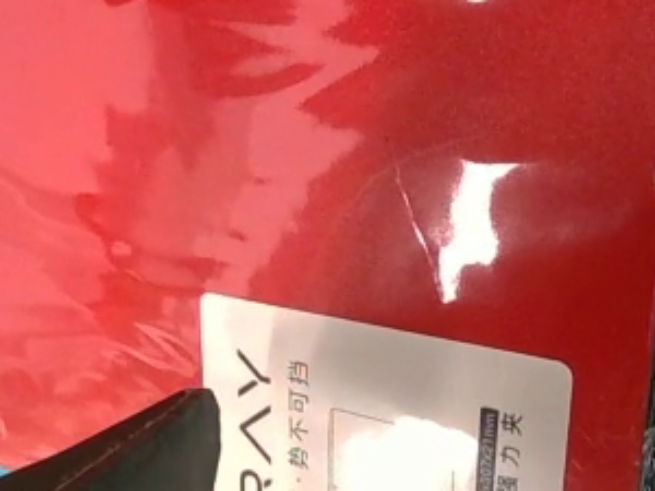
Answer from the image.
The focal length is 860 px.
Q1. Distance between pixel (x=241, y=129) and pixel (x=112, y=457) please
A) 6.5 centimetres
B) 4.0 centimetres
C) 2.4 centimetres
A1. A)

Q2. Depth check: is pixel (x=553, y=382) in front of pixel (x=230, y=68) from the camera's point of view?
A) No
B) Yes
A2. B)

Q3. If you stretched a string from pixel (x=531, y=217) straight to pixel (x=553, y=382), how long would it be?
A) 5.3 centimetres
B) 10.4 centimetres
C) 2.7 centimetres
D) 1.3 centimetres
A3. C)

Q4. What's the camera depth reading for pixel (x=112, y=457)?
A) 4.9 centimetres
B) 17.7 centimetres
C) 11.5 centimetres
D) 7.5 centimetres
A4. C)

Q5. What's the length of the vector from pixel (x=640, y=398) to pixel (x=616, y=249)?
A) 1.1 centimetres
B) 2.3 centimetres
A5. B)

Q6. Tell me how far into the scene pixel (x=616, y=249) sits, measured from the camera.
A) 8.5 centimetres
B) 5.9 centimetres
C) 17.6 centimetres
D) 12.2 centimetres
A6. D)

